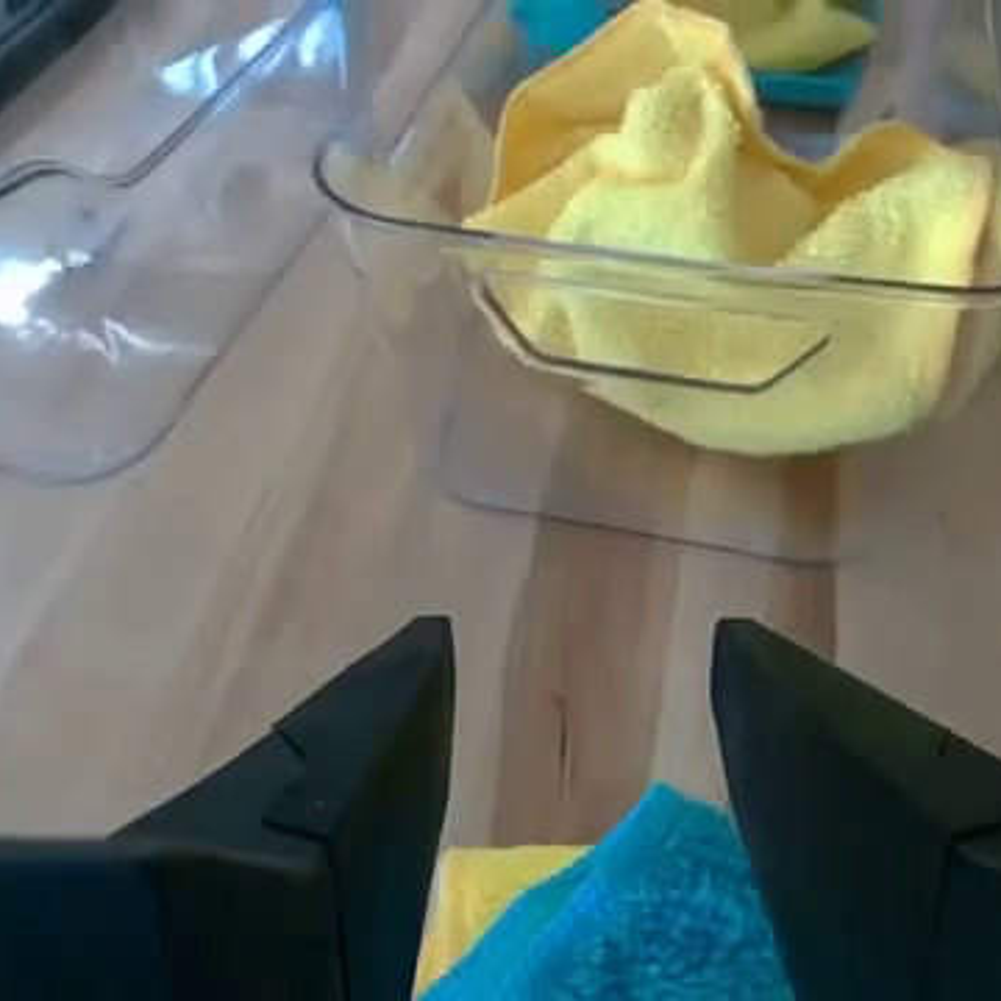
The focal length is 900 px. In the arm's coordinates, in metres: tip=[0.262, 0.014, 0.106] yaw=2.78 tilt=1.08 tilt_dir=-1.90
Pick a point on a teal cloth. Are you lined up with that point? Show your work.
Teal cloth: at (638, 927)
Spot straight below the gripper: (593, 946)
Error right in the picture ~ 0.006 m
Error up in the picture ~ -0.014 m, ignoring height (the point only appears above the landing spot because of the viewpoint)
Picture right, in the arm's axes = (cos(yaw), sin(yaw)) = (cos(2.78), sin(2.78)) = (-0.935, 0.354)
Picture up, in the arm's axes = (-sin(yaw), cos(yaw)) = (-0.354, -0.935)
Move = error right * picture right + error up * picture up = 0.006 * (-0.935, 0.354) + (-0.014) * (-0.354, -0.935) = (-0.001, 0.015) m
Goal = tip + move = (0.262, 0.014) + (-0.001, 0.015) = (0.261, 0.029) m
Distance to move = sqrt((-0.001)**2 + 0.015**2) = 0.015 m
Lined up (within 0.02 m)? 0.015 < 0.02, so yes
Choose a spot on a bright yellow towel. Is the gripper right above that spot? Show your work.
Bright yellow towel: at (485, 874)
Spot straight below the gripper: (593, 946)
Error right in the picture ~ -0.020 m
Error up in the picture ~ 0.003 m
Picture right, in the arm's axes = (cos(yaw), sin(yaw)) = (cos(2.78), sin(2.78)) = (-0.935, 0.354)
Picture up, in the arm's axes = (-sin(yaw), cos(yaw)) = (-0.354, -0.935)
Move = error right * picture right + error up * picture up = -0.020 * (-0.935, 0.354) + 0.003 * (-0.354, -0.935) = (0.018, -0.010) m
Goal = tip + move = (0.262, 0.014) + (0.018, -0.010) = (0.280, 0.004) m
Distance to move = sqrt(0.018**2 + (-0.010)**2) = 0.021 m
Lined up (within 0.02 m)? 0.021 >= 0.02, so no
